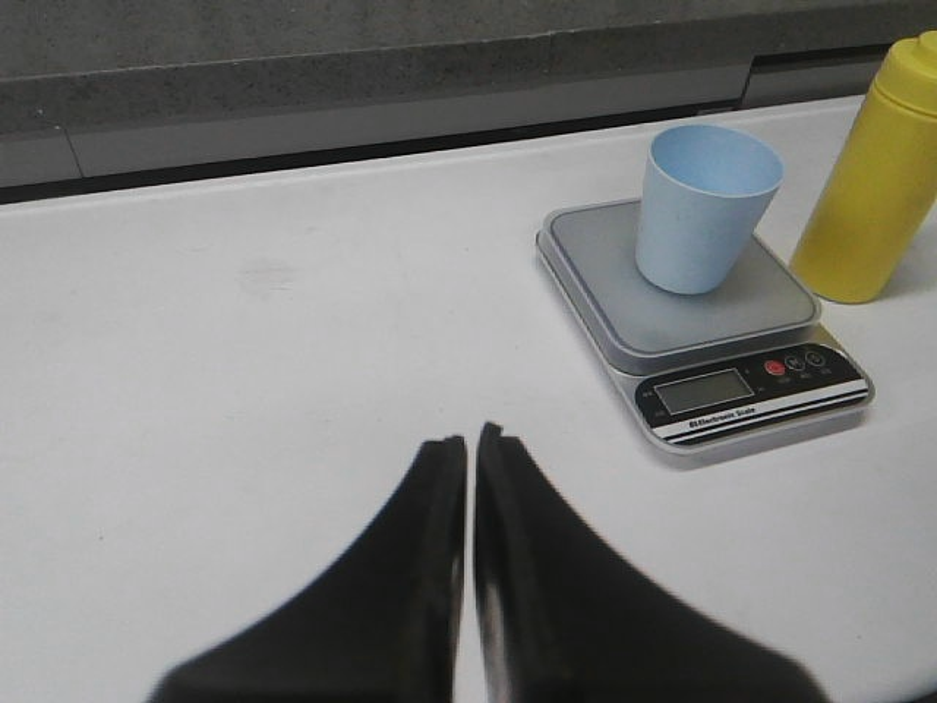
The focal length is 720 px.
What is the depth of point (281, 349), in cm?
45.1
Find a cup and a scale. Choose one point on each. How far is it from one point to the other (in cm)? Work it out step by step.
Cup: pixel (713, 176), depth ≈ 44.2 cm
Scale: pixel (729, 365), depth ≈ 43.0 cm
Gap across the image ≈ 11.5 cm
Depth gap = 44.2 - 43.0 = 1.2 cm
Distance = √(gap across the image² + depth gap²) = √(11.5² + 1.2²) = 11.6 cm
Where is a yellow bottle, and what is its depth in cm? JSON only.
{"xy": [880, 191], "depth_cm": 46.5}
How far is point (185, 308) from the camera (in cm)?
47.3
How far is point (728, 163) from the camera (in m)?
0.435
